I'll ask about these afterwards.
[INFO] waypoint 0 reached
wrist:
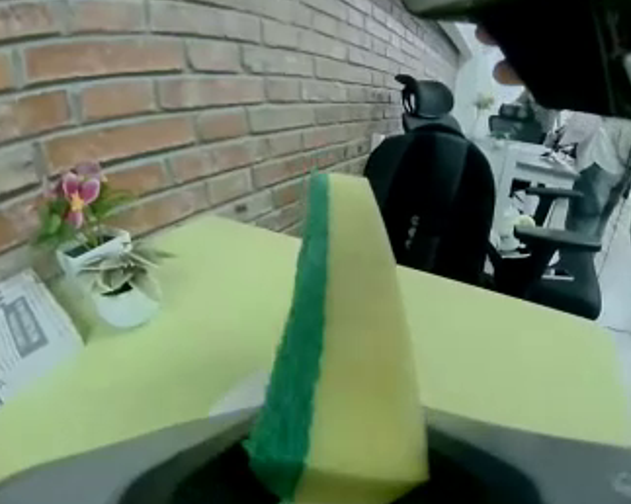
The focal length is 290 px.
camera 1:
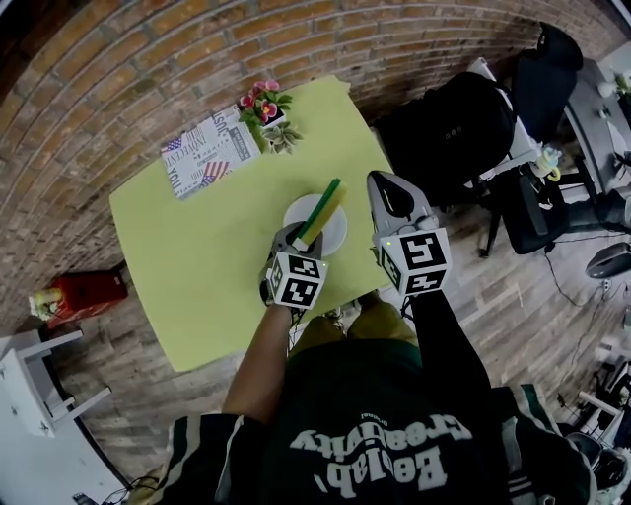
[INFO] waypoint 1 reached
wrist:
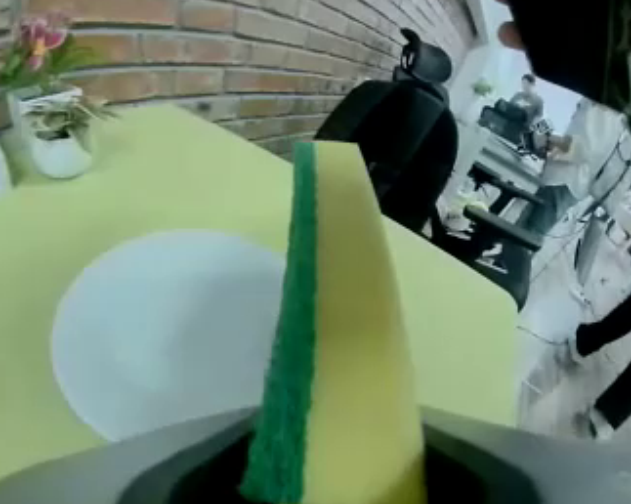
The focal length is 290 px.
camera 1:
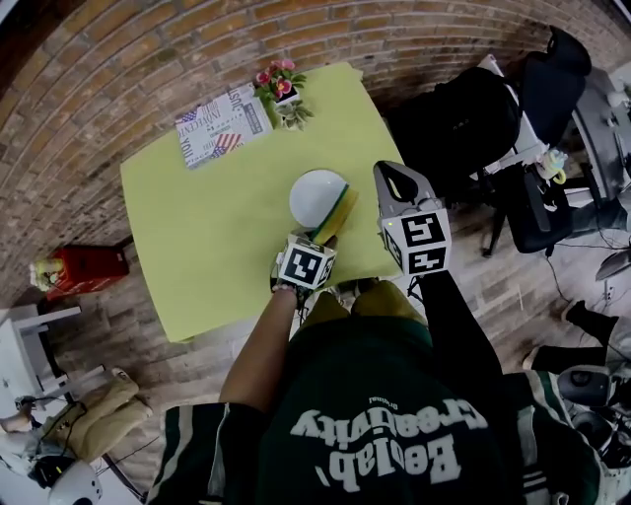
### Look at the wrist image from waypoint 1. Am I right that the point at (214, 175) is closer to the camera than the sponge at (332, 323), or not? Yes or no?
No.

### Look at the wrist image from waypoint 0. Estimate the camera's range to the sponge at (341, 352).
8.6 centimeters.

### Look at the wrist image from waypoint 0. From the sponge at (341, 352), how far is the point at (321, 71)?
78.2 centimeters.

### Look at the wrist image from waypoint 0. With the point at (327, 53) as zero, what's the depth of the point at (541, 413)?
-53.4 centimeters.

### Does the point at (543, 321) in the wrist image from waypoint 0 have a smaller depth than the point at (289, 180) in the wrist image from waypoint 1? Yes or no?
Yes.

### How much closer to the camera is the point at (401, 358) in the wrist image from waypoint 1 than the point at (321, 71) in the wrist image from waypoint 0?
60.3 centimeters.

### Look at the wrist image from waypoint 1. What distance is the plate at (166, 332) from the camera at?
15.0 centimeters.

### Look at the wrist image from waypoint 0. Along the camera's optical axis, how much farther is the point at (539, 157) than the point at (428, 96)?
23.7 centimeters.

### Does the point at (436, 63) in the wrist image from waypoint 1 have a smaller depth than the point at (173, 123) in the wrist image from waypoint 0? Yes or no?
No.

